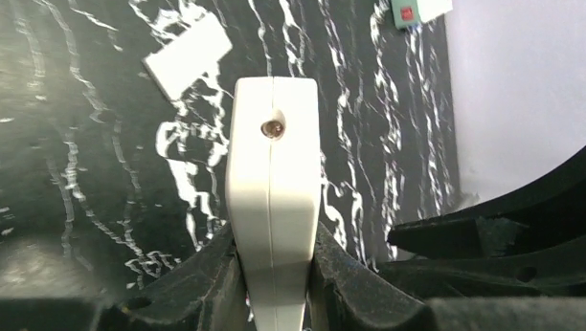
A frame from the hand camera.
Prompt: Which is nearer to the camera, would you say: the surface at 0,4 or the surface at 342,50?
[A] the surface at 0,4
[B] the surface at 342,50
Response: A

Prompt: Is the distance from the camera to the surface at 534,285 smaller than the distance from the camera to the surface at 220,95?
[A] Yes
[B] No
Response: A

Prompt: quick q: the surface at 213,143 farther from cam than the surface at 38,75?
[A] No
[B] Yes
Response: B

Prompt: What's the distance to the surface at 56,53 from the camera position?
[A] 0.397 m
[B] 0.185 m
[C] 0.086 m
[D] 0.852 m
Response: B

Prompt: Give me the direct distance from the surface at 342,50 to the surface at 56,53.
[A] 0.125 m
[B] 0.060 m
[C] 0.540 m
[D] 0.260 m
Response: D

